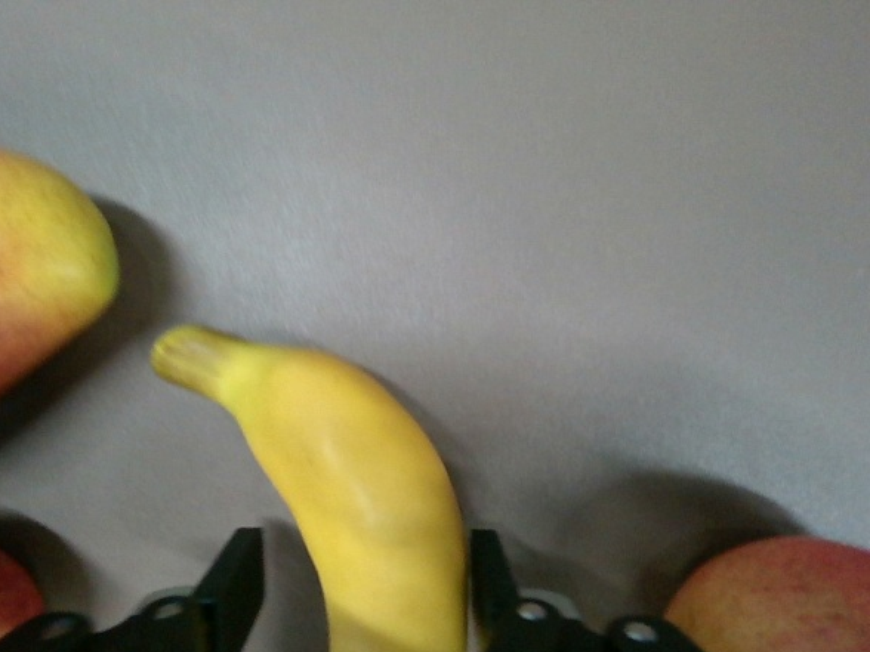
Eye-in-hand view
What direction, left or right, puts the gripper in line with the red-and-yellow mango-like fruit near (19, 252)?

That's left.

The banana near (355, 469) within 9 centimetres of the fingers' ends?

Yes.

